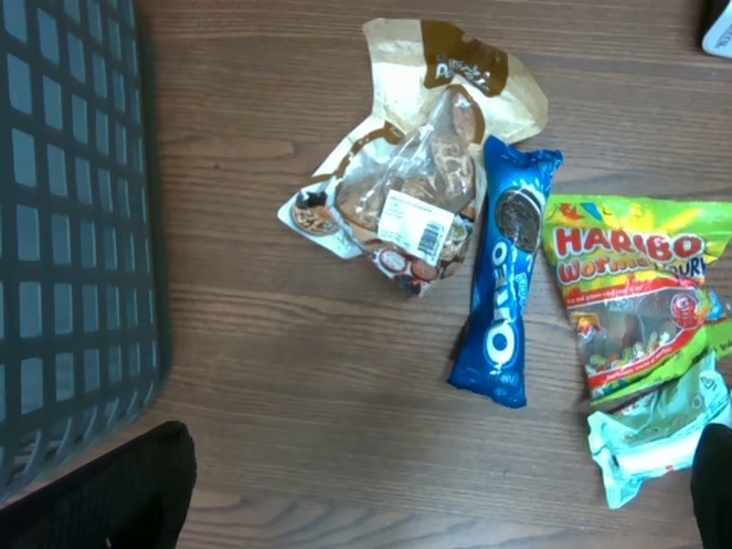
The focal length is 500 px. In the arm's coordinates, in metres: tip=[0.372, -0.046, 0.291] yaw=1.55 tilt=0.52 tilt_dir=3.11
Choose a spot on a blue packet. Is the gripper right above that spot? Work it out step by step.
Blue packet: at (487, 372)
Spot straight below the gripper: (432, 342)
Offset right in the image ≈ 0.039 m
Offset up in the image ≈ -0.019 m
Image right, in the arm's axes = (cos(yaw), sin(yaw)) = (cos(1.55), sin(1.55)) = (0.021, 1.000)
Image up, in the arm's axes = (-sin(yaw), cos(yaw)) = (-1.000, 0.021)
Move = offset right * image right + offset up * image up = 0.039 * (0.021, 1.000) + (-0.019) * (-1.000, 0.021) = (0.020, 0.039) m
New position = tip + move = (0.372, -0.046) + (0.020, 0.039) = (0.392, -0.007) m
Distance to move = sqrt(0.020^2 + 0.039^2) = 0.044 m
Lined up (within 0.02 m)? 0.044 >= 0.02, so no
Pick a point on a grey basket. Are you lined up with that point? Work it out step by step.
Grey basket: at (57, 290)
Spot straight below the gripper: (432, 342)
Offset right in the image ≈ -0.194 m
Offset up in the image ≈ 0.034 m
Image right, in the arm's axes = (cos(yaw), sin(yaw)) = (cos(1.55), sin(1.55)) = (0.021, 1.000)
Image up, in the arm's axes = (-sin(yaw), cos(yaw)) = (-1.000, 0.021)
Move = offset right * image right + offset up * image up = -0.194 * (0.021, 1.000) + 0.034 * (-1.000, 0.021) = (-0.038, -0.193) m
New position = tip + move = (0.372, -0.046) + (-0.038, -0.193) = (0.334, -0.239) m
Distance to move = sqrt((-0.038)^2 + (-0.193)^2) = 0.197 m
Lined up (within 0.02 m)? 0.197 >= 0.02, so no
